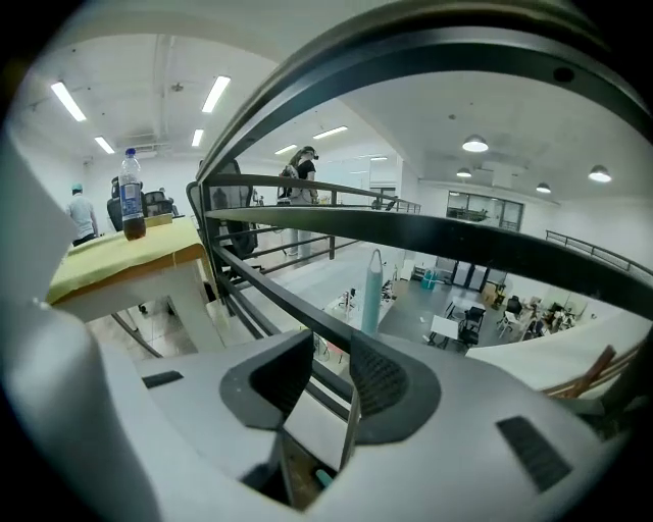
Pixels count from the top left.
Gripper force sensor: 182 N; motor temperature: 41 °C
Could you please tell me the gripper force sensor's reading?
The gripper force sensor reads 182 N.
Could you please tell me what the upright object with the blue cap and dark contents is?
It is a plastic bottle partly filled with dark liquid.
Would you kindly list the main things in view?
Table, bottle, railings, people, chairs, desks, ceiling lights, gripper
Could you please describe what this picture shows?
A fisheye view from a gripper shows a bright, white-walled indoor space with dark railings, a cloth-covered table holding a bottle, a couple of people, and a lower floor with desks and chairs.
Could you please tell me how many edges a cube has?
Twelve edges
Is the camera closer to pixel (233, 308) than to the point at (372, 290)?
No
